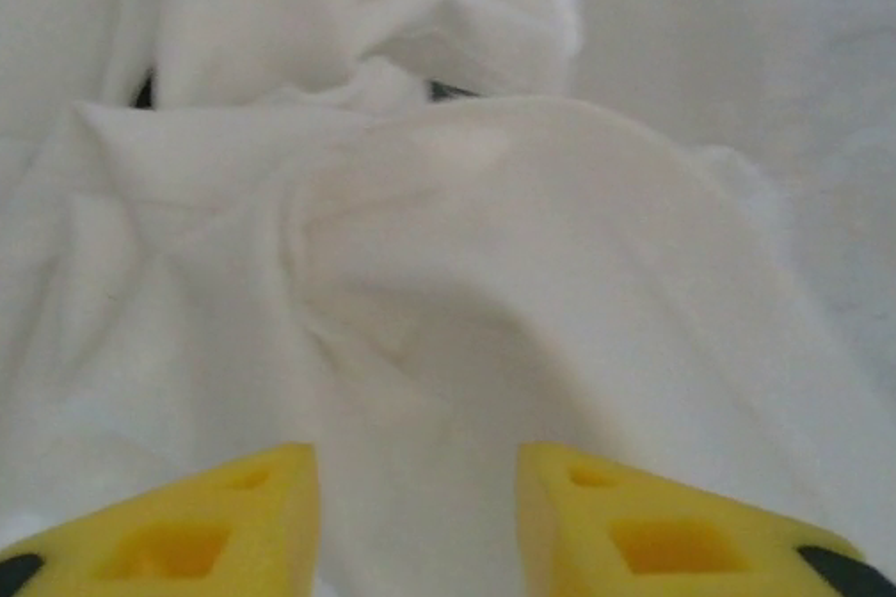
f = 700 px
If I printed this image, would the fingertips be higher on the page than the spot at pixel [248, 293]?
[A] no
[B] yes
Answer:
A
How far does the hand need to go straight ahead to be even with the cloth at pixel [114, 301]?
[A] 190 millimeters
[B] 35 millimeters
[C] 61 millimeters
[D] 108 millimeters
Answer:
C
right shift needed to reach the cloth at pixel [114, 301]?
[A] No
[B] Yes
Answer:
A
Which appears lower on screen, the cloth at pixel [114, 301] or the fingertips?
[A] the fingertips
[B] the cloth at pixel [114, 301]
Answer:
A
